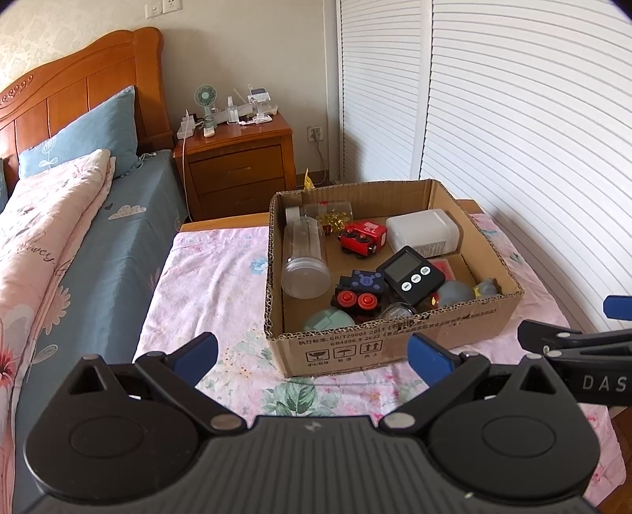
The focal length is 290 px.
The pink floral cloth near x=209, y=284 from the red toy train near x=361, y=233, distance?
~21.6 cm
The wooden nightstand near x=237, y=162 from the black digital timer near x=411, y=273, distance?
~97.6 cm
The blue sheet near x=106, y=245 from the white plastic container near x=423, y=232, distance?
~72.8 cm
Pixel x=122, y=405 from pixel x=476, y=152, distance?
~72.7 cm
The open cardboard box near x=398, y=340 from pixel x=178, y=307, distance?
~27.8 cm
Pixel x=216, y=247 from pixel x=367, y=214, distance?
~24.3 cm
